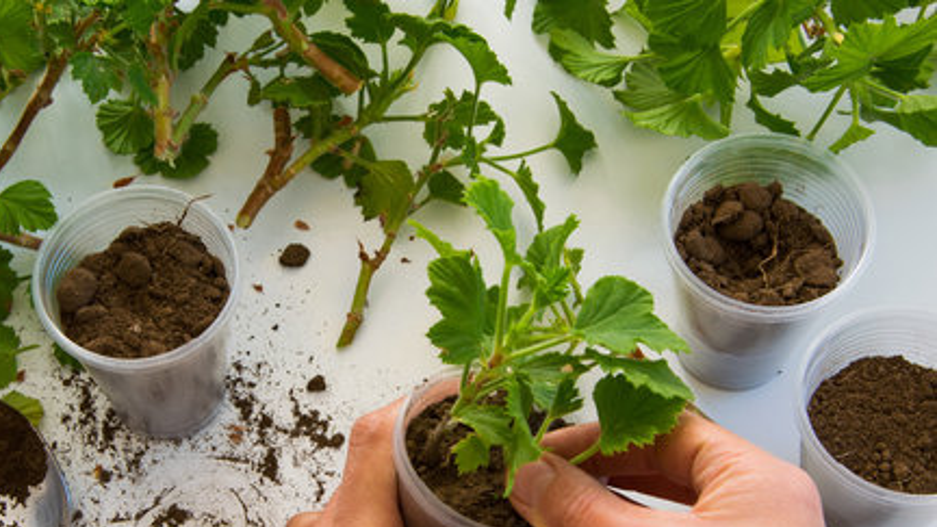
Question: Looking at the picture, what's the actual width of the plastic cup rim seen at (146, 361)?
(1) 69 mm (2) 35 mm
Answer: 1

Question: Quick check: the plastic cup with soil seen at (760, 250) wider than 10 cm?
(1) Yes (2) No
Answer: 2

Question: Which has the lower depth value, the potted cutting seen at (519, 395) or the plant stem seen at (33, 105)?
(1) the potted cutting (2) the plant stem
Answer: 1

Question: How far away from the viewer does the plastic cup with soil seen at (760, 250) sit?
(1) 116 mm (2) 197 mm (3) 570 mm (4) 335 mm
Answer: 3

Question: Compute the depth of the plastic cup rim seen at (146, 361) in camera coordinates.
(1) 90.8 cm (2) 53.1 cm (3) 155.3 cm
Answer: 2

